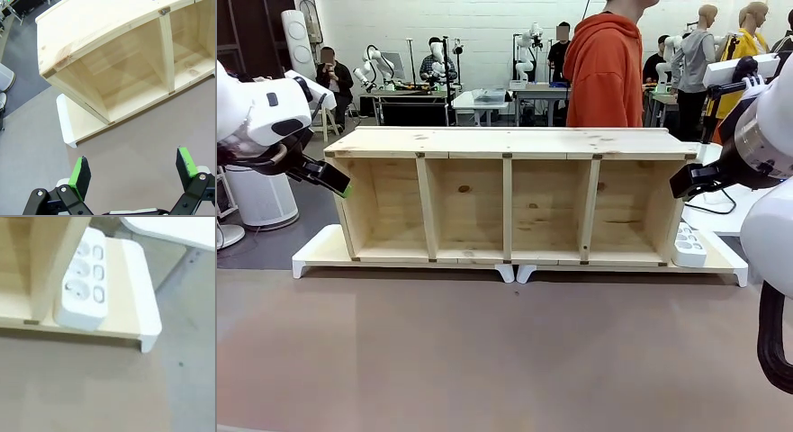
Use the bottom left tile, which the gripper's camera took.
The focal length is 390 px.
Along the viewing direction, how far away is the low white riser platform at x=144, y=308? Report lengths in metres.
0.633 m
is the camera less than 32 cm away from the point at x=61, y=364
no
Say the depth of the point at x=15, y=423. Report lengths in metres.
0.505 m
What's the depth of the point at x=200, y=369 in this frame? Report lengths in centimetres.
192.3 cm
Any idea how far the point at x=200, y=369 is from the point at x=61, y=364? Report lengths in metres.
1.459 m
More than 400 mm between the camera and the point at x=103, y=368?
yes
